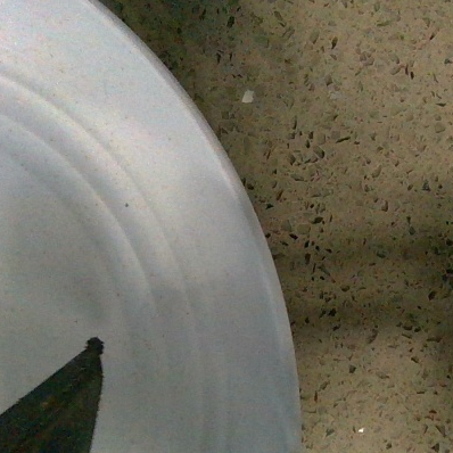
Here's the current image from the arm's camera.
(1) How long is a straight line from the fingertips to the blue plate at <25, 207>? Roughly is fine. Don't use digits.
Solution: Seven centimetres
